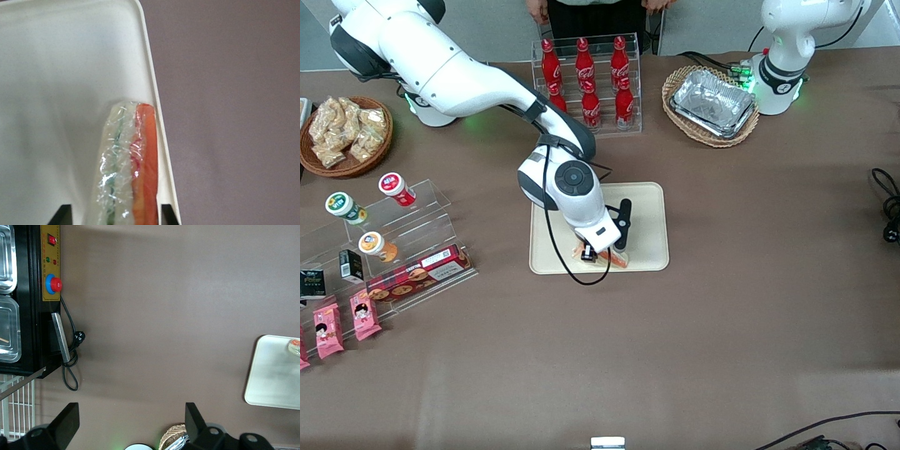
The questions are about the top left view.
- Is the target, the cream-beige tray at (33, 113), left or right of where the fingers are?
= left
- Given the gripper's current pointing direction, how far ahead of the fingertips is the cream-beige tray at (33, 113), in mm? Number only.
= 68
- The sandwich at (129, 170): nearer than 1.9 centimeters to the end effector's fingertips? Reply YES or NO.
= NO
